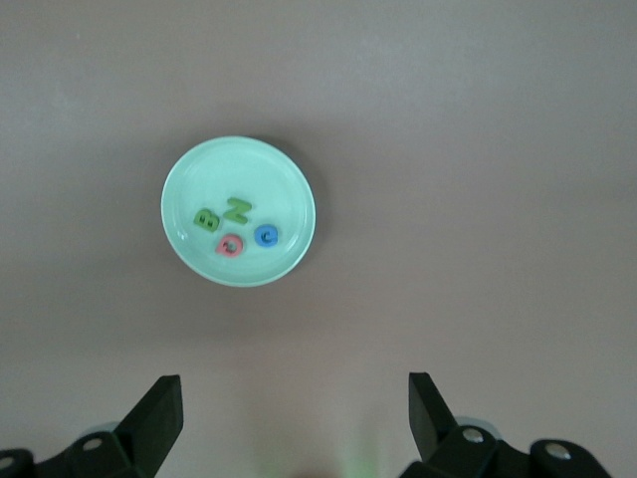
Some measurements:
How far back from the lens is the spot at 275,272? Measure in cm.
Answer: 52.6 cm
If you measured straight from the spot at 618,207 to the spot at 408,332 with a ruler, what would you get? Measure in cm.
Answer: 32.9 cm
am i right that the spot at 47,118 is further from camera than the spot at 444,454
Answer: yes
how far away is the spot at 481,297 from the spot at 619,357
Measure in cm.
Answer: 24.9 cm
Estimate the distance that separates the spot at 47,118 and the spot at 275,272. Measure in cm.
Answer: 34.8 cm
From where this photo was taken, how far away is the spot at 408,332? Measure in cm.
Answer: 57.8 cm
